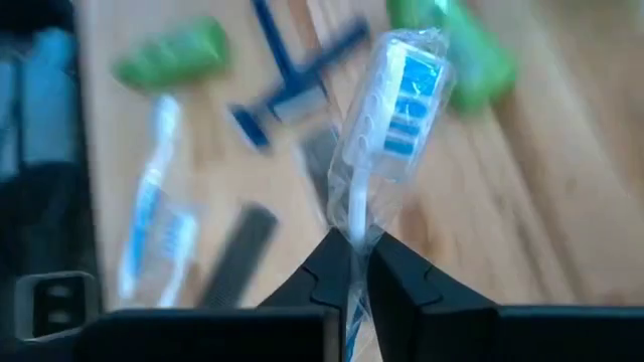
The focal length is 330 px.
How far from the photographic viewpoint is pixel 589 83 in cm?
18.1

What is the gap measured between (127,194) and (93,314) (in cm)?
9.4

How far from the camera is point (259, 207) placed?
23.0cm

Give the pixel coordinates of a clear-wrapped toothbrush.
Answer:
(391, 96)

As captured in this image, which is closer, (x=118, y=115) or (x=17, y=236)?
(x=17, y=236)

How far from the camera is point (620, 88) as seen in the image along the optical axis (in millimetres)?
175

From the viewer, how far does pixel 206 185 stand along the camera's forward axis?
0.25m

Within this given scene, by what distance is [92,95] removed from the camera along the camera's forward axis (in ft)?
1.01

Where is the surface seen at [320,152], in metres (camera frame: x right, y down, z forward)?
(-0.005, -0.020, 0.223)

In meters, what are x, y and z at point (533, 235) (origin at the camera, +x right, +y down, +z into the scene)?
(0.110, 0.029, 0.173)

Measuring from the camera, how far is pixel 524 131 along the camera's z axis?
18.6 centimetres

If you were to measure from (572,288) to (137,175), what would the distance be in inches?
12.12

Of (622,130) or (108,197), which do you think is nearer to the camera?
(622,130)

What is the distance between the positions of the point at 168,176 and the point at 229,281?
0.10 metres

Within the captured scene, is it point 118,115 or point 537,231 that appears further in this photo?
point 118,115

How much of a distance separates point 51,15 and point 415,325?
47.8cm

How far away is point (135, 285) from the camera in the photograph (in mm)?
244

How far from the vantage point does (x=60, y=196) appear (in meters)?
0.28
